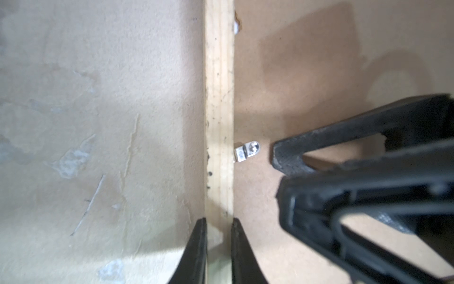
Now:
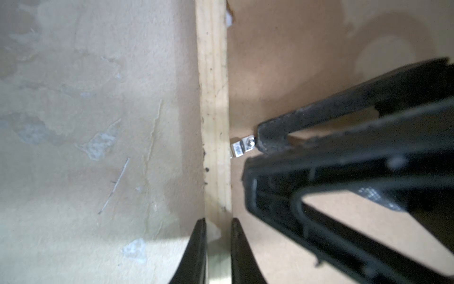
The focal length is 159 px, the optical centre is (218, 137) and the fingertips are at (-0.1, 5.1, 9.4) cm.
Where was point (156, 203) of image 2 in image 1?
[134, 220]
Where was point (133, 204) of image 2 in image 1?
[109, 223]
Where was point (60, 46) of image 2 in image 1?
[28, 60]
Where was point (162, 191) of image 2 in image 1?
[141, 208]
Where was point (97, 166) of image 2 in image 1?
[70, 185]
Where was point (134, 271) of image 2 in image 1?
out of view
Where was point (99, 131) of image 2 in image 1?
[71, 148]
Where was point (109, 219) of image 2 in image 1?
[82, 240]
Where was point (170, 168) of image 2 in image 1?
[148, 183]
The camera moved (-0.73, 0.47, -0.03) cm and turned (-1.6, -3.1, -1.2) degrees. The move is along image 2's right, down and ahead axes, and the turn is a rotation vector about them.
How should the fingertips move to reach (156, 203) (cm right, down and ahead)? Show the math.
Match in image 1: (134, 220)
Lens distortion: small
Corrected for the turn = (134, 220) rotated by (1.6, 3.1, 1.2) degrees = (144, 211)
Disparity in x = 144 - 156 = -12 px
Pixels from centre = 144 - 218 = -74 px
Depth = (focal length * move right - pixels from centre * move ahead) / disparity = (159 * (-0.73) - (-74) * (-0.03)) / (-12) = (-116.07 - 2.22) / (-12) = -118.29 / (-12) = 9.9 cm
Right of the camera: about -3.8 cm
Down from the camera: about 3.8 cm
Offset = (right, down, depth) - fingertips = (-3.8, 3.8, 9.9) - (-0.1, 5.1, 9.4) = (-3.7, -1.3, 0.5) cm
If I closed now, would that point be between the fingertips? maybe
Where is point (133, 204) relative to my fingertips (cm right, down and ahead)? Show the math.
Match in image 1: (109, 223)
Lens distortion: small
Corrected for the turn = (109, 223) rotated by (1.6, 3.1, 1.2) degrees = (121, 212)
Disparity in x = 121 - 133 = -12 px
Pixels from centre = 121 - 218 = -97 px
Depth = (focal length * move right - pixels from centre * move ahead) / disparity = (159 * (-0.73) - (-97) * (-0.03)) / (-12) = (-116.07 - 2.91) / (-12) = -118.98 / (-12) = 9.9 cm
Right of the camera: about -5.3 cm
Down from the camera: about 3.9 cm
Offset = (right, down, depth) - fingertips = (-5.3, 3.9, 9.9) - (-0.1, 5.1, 9.4) = (-5.2, -1.2, 0.5) cm
If I closed now, would that point be between the fingertips? no
